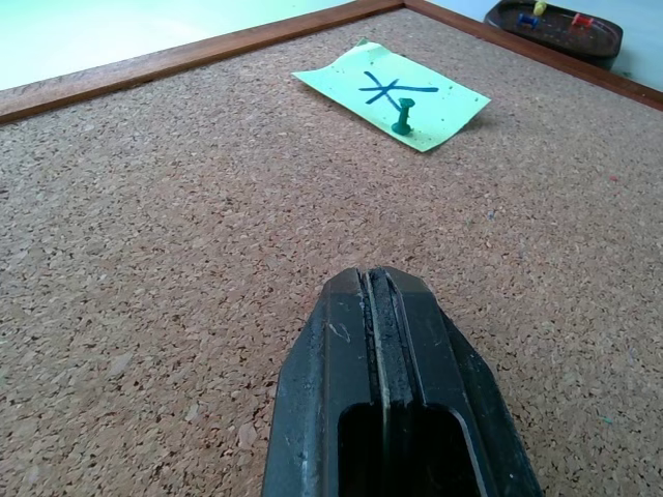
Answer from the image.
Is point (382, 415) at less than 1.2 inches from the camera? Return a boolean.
false
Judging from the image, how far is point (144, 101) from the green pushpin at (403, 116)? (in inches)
Estimated: 4.1 inches.
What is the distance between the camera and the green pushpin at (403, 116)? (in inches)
6.5 inches.
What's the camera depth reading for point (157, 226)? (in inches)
Around 4.8 inches.
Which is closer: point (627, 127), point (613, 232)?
That's point (613, 232).
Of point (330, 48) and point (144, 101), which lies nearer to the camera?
It's point (144, 101).
